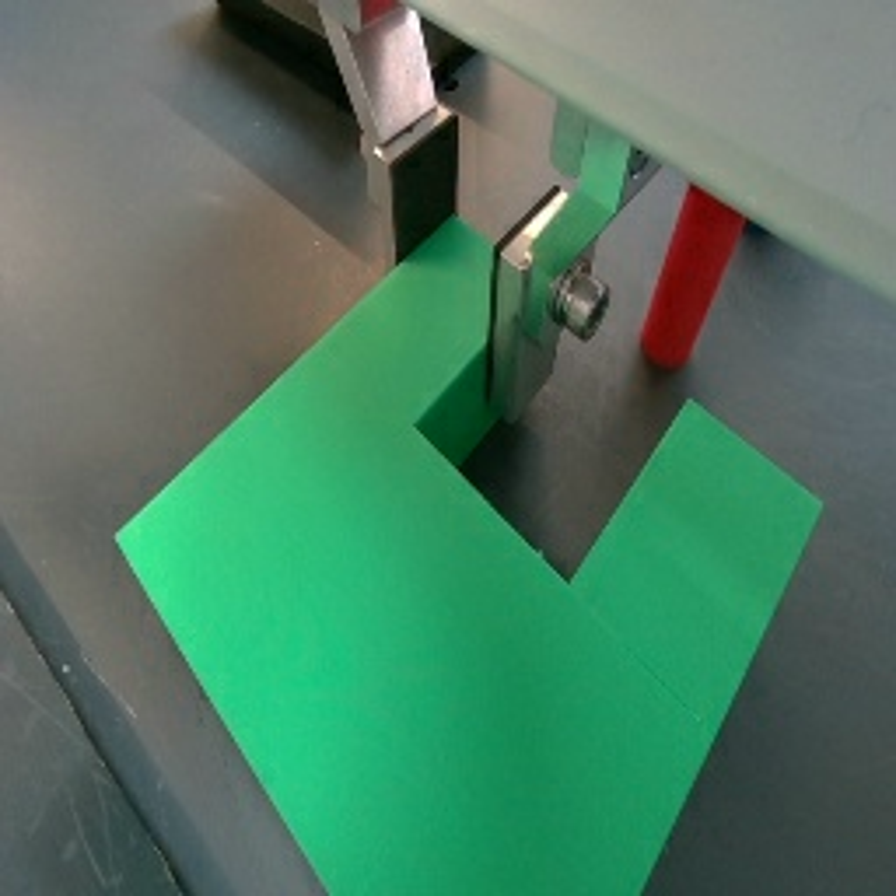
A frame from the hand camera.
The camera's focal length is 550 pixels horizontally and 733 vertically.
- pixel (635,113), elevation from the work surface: 8.5 centimeters
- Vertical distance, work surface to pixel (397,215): 3.2 centimeters
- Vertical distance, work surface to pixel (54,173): 0.0 centimeters
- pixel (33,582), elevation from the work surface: 0.0 centimeters
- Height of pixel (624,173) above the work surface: 5.8 centimeters
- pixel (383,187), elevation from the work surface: 3.8 centimeters
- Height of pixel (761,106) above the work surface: 9.1 centimeters
